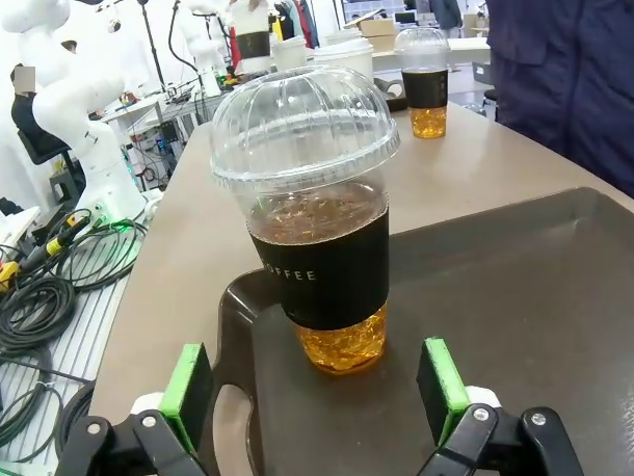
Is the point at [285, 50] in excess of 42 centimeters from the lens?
yes

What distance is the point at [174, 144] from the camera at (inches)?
about 94.9 inches

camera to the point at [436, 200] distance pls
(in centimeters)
about 41.1 centimeters

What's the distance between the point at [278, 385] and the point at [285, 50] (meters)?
about 0.786 meters

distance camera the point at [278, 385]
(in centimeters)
about 23.6 centimeters

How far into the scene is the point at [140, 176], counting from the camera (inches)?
about 101.5 inches

